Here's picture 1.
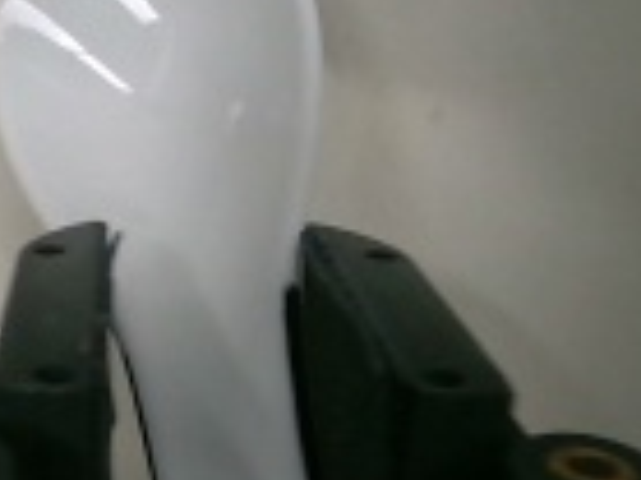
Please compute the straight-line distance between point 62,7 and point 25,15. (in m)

0.006 m

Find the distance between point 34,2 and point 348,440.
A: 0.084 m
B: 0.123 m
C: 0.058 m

A

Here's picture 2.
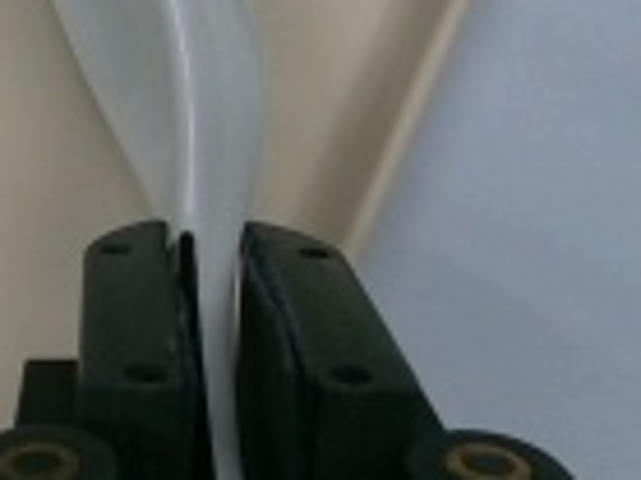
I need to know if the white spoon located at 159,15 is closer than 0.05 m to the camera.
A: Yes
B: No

B

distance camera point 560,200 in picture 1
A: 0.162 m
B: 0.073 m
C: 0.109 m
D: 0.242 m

A

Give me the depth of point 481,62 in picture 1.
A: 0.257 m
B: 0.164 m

B

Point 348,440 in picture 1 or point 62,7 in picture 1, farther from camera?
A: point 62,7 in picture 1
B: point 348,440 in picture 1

A

